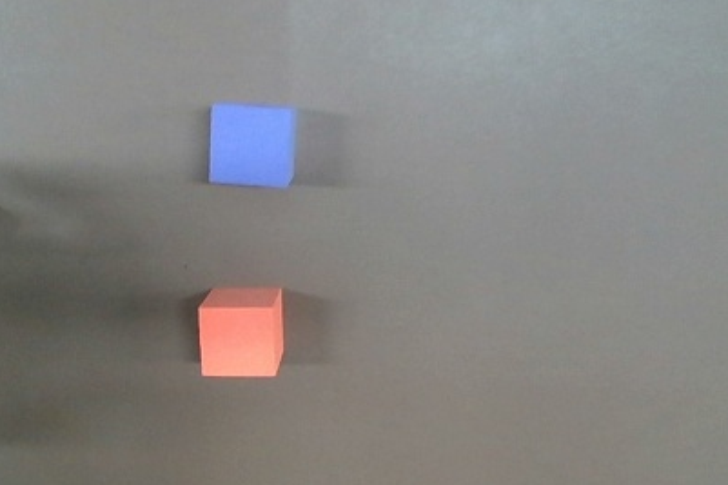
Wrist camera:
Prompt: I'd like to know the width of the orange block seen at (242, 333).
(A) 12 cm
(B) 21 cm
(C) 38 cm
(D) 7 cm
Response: D

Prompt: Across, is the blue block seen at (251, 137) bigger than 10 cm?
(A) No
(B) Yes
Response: A

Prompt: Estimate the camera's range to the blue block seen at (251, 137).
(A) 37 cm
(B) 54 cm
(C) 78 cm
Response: B

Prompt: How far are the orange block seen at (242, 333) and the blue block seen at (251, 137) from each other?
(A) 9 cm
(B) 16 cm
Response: B

